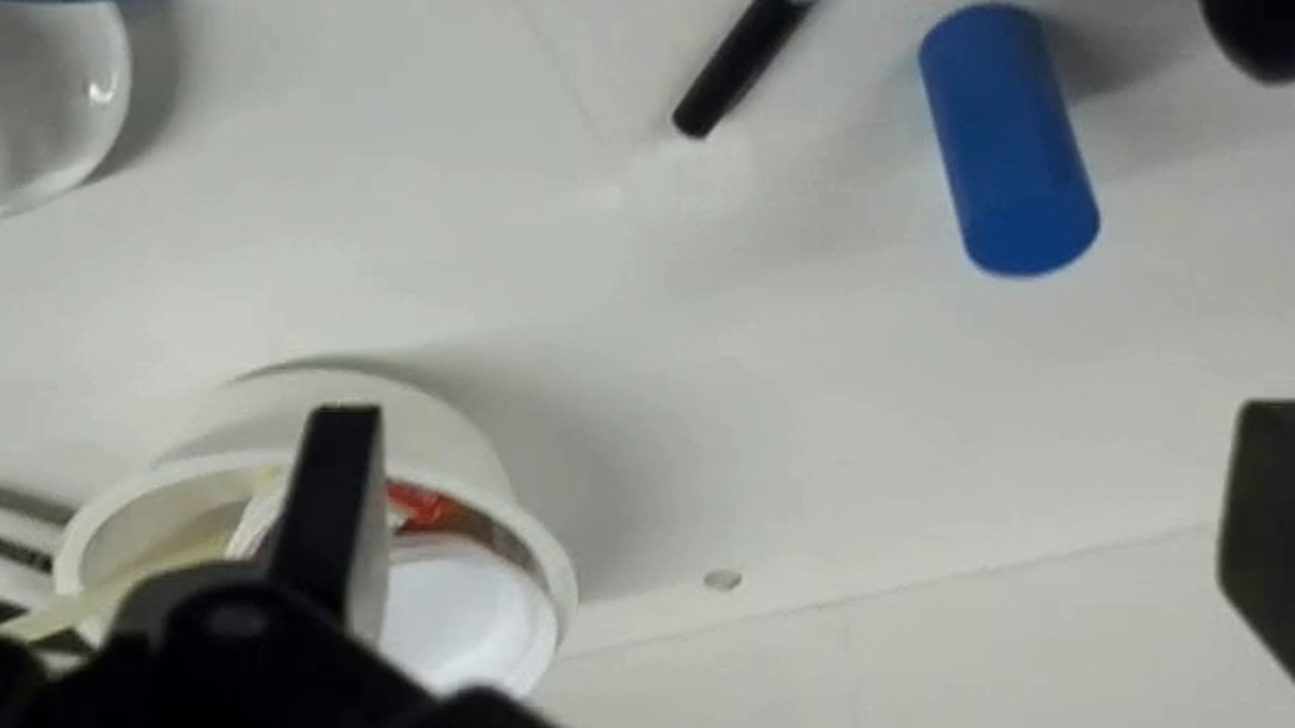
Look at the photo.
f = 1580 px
1. If you cut the photo in half but wanted to keep the part of the saucer located at (35,95), which half would you keep, right or left?
Left
2. Right or left: which direction should I push the saucer located at (35,95) to widen its gap from the photo's centre line?
Left
